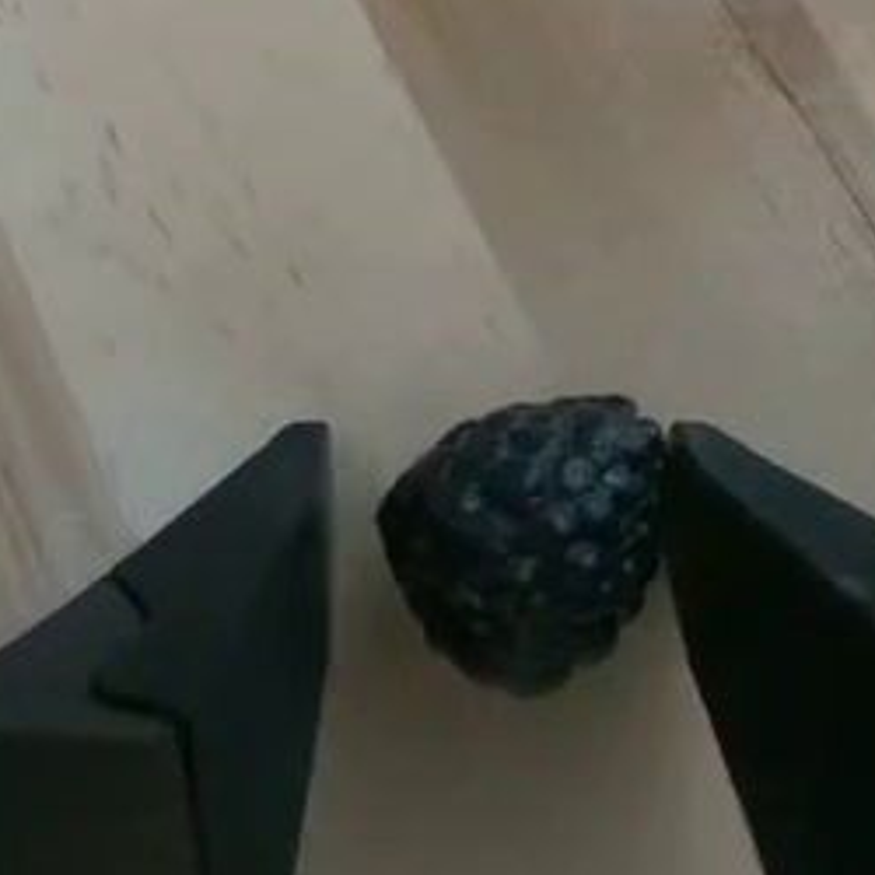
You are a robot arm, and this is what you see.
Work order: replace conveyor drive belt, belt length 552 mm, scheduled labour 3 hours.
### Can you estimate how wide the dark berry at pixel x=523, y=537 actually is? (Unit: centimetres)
roughly 2.5 cm

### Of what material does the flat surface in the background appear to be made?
Light-coloured wood

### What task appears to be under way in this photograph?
Picking up a blackberry

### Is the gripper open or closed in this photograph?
Open

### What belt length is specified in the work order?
The specified belt length is 552 mm.

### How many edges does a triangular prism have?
A triangular prism has nine edges.

